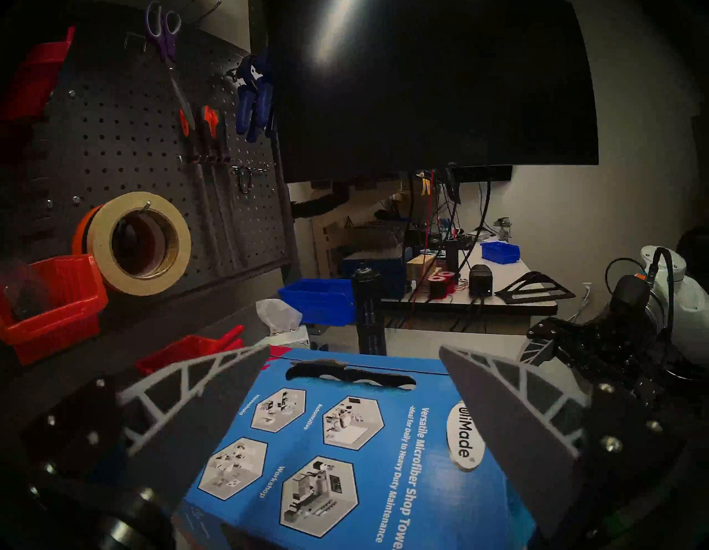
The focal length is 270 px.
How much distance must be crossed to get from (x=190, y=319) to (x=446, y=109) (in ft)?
1.903

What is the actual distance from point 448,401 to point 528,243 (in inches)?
88.11

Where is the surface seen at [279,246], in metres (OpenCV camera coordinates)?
(-0.184, -0.074, 0.663)

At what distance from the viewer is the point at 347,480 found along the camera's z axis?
0.446ft

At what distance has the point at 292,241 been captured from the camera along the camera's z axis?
0.703 meters

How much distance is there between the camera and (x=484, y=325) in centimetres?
78.7

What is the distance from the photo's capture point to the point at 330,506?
121mm

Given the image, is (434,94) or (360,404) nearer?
(360,404)

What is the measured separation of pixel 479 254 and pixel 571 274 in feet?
3.745

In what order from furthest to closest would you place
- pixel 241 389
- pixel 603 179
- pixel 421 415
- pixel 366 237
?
pixel 603 179 > pixel 366 237 > pixel 421 415 > pixel 241 389

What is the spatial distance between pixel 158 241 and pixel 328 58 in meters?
0.404

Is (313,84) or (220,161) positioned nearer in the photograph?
(313,84)

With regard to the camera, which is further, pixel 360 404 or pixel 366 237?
pixel 366 237

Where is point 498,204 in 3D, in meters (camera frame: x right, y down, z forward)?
(1.128, -0.557, 1.998)

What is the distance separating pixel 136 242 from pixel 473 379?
43.1 centimetres

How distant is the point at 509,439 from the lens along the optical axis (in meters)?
0.067

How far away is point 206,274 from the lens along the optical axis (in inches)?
18.76

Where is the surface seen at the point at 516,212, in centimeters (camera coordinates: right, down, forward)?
(125.7, -49.1, 196.3)

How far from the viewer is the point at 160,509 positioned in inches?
1.82

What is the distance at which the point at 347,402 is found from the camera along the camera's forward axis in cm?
19.8

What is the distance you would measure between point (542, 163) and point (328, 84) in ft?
1.350

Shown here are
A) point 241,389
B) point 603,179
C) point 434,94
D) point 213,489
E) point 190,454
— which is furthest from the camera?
point 603,179

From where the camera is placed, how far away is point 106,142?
0.306 metres
